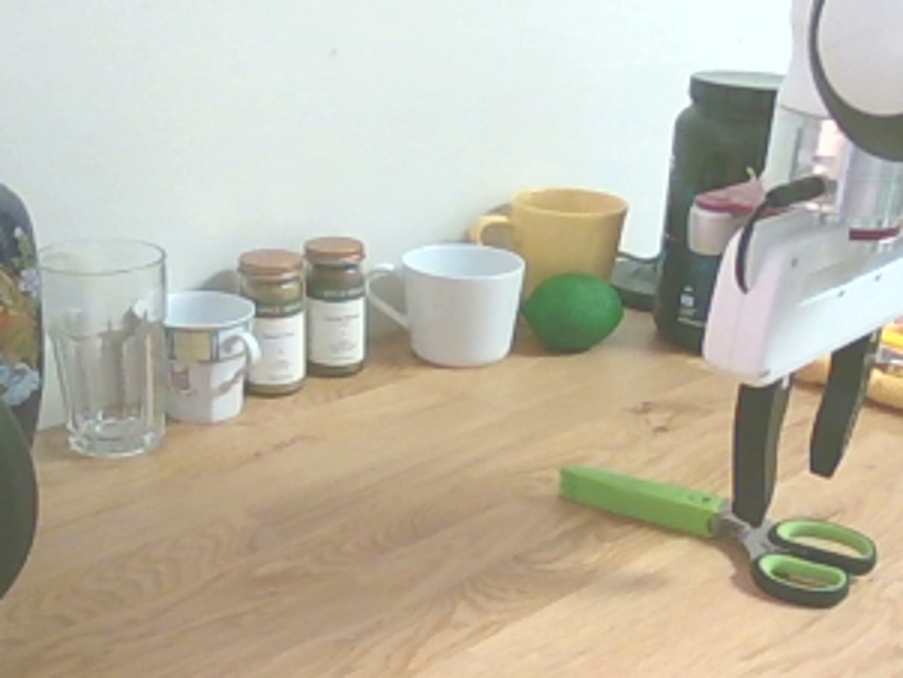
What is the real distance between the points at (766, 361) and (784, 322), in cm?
2.2
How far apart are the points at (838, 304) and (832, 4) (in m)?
0.195
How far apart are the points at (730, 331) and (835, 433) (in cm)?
17.0
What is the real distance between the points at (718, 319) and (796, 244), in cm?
5.2
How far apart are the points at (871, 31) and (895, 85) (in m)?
0.023
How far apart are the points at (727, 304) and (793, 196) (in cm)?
6.1
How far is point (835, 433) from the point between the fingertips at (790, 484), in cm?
4.6
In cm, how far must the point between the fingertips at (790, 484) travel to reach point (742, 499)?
4.8
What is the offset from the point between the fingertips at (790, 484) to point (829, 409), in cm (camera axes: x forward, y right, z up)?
1.3, 2.7, 4.5
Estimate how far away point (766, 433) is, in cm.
63.0
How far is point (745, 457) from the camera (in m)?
0.648
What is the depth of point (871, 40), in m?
0.446
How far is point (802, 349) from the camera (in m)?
0.603
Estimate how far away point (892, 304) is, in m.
0.671
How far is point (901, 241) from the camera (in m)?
0.658
